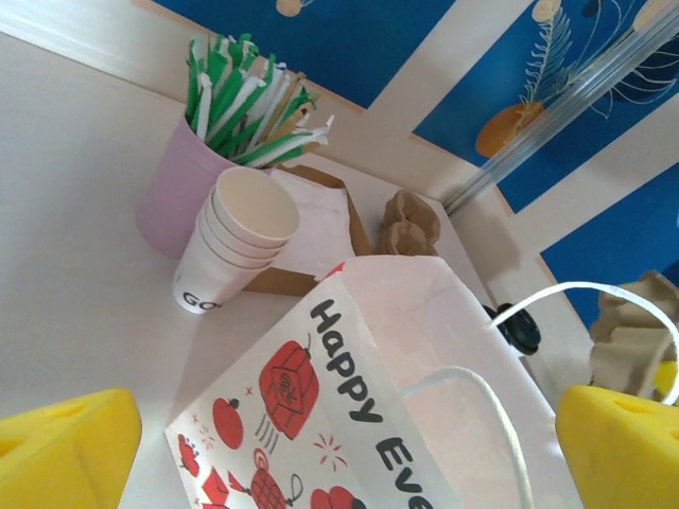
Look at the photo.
[request] Robot gripper fingers open to 20 cm: is the white paper cup at (x=256, y=209) narrow enough to fit between them?
[reply] Yes
[request] Does the pink cup at (x=189, y=169) have to move left or right to be centred horizontally in the picture?
[reply] Right
